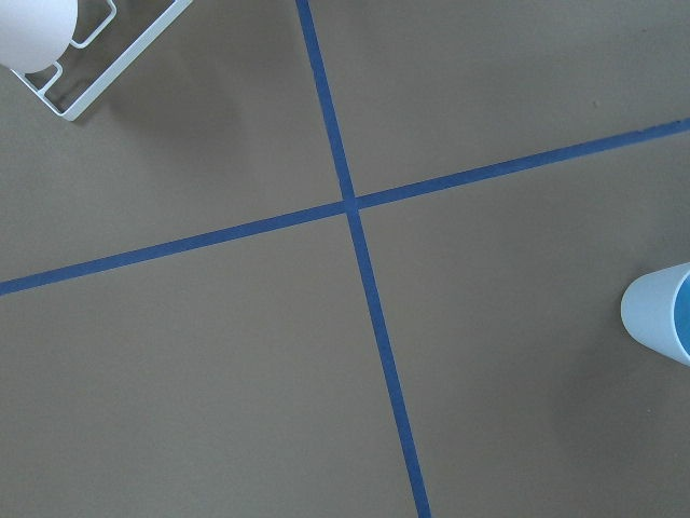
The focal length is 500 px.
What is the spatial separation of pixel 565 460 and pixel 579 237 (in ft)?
0.563

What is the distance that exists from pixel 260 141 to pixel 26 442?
303 mm

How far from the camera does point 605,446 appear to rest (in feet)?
1.260

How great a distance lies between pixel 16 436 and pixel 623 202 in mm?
513

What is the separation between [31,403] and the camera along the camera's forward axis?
39.7 cm

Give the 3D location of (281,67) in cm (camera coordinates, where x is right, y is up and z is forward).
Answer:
(-5.1, 15.5, 40.1)

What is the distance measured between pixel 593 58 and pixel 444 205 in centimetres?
16.5

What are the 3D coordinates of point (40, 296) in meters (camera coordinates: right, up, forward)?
(-0.244, -0.027, 0.400)

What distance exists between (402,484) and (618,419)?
0.568ft

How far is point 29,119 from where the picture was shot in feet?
1.329

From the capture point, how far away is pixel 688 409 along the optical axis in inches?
15.09

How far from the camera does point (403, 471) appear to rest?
387mm

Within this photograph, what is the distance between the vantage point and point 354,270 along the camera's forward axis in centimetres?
39.4

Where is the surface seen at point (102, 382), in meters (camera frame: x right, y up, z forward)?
(-0.192, -0.095, 0.396)

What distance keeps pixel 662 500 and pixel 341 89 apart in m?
0.404

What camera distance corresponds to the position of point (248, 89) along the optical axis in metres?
0.401

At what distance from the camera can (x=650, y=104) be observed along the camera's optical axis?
0.391 meters

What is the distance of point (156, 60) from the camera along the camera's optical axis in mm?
404
